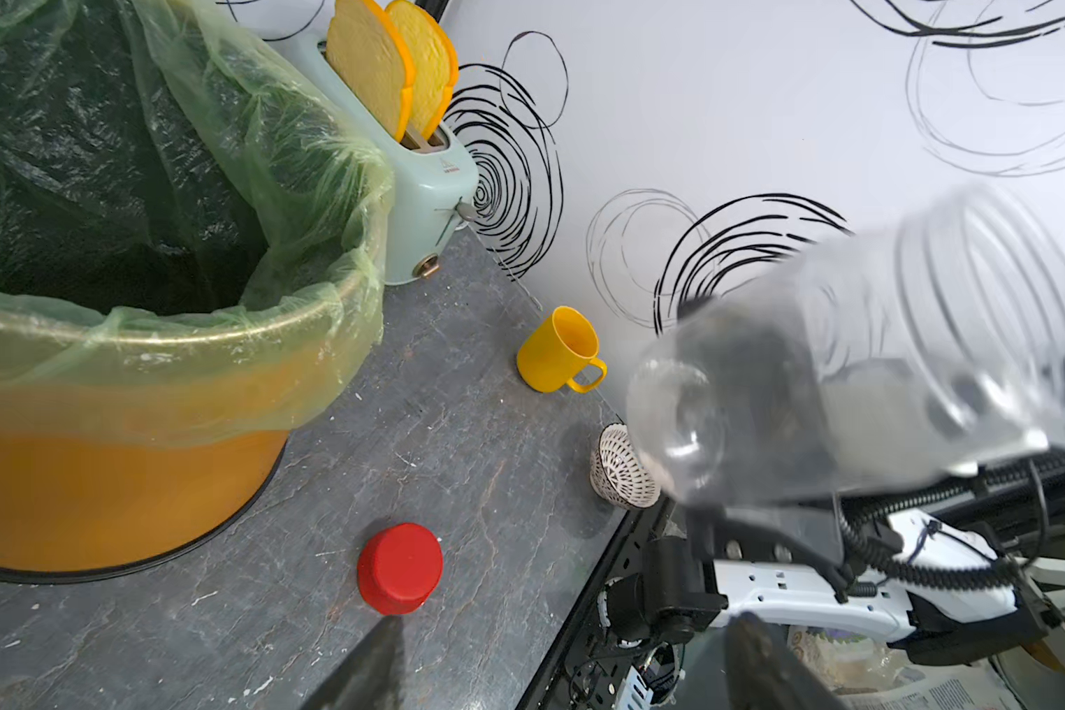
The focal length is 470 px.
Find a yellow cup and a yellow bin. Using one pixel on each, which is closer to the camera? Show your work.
Yellow cup: pixel (556, 349), depth ≈ 61.4 cm
Yellow bin: pixel (81, 490), depth ≈ 23.3 cm
Comparison: 23.3 < 61.4
Closer: yellow bin
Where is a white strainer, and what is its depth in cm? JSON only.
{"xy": [619, 469], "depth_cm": 63.2}
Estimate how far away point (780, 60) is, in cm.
55.1
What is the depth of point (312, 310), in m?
0.215
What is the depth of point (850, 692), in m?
0.673
